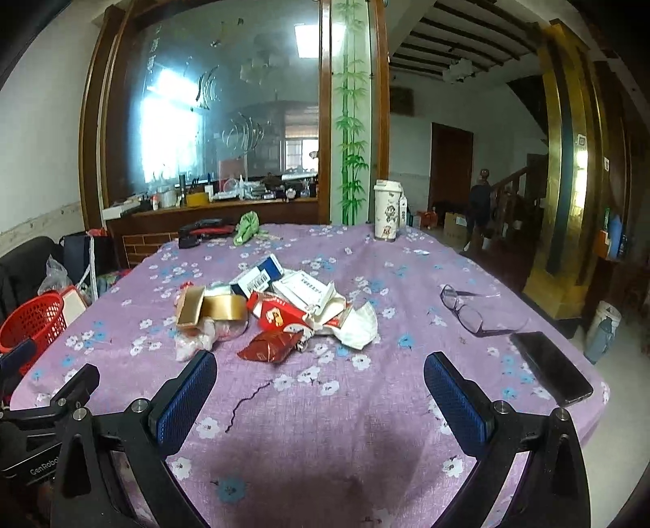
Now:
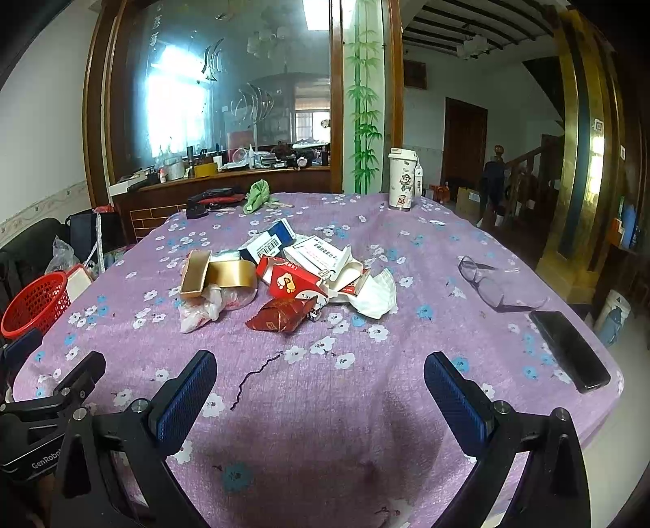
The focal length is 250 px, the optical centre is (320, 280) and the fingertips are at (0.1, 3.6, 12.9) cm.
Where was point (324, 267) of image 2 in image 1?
[310, 302]
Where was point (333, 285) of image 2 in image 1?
[318, 319]
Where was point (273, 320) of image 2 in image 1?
[263, 351]
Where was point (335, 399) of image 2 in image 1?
[321, 422]
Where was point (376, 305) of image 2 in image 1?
[359, 336]
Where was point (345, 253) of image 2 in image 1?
[329, 289]
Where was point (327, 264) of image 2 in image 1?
[312, 299]
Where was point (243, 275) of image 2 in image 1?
[234, 309]
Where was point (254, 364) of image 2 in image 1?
[246, 391]
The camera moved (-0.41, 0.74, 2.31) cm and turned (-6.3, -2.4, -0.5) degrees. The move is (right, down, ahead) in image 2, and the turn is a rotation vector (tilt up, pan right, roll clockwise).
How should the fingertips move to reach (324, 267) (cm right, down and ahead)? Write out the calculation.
In image 1: (310, 302)
Lens distortion: small
With the camera's turn undone = (310, 302) rotated by (6.3, 2.4, 0.5) degrees = (320, 274)
Parallax in y = 274 − 267 = 7 px, too small to triangulate
Estimated depth ≈ 29.8 cm
Right of the camera = (x − centre x) × depth ÷ focal length = (324 − 320) × 29.8 ÷ 250 = 0.5 cm
Down from the camera = (y − centre y) × depth ÷ focal length = (267 − 280) × 29.8 ÷ 250 = -1.5 cm
From the fingertips = (right, down, depth) − fingertips = (0.5, -1.5, 29.8) − (0.1, 3.6, 12.9) = (0.4, -5.1, 16.9) cm
Between the fingers? no
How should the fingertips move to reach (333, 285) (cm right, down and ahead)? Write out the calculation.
In image 1: (318, 319)
Lens distortion: small
With the camera's turn undone = (318, 319) rotated by (6.3, 2.4, 0.5) degrees = (328, 291)
Parallax in y = 291 − 285 = 6 px, too small to triangulate
Estimated depth ≈ 28.0 cm
Right of the camera = (x − centre x) × depth ÷ focal length = (333 − 320) × 28.0 ÷ 250 = 1.5 cm
Down from the camera = (y − centre y) × depth ÷ focal length = (285 − 280) × 28.0 ÷ 250 = 0.6 cm
From the fingertips = (right, down, depth) − fingertips = (1.5, 0.6, 28.0) − (0.1, 3.6, 12.9) = (1.4, -3.0, 15.1) cm
Between the fingers? no
